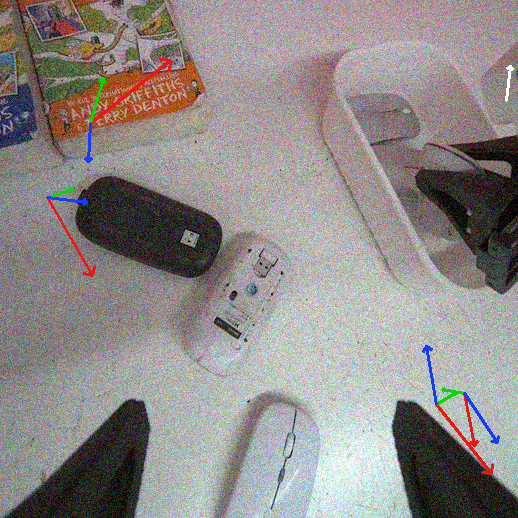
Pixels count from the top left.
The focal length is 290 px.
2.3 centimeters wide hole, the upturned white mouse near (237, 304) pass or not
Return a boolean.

false

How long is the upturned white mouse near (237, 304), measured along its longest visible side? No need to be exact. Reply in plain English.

Looks like 11 centimeters.

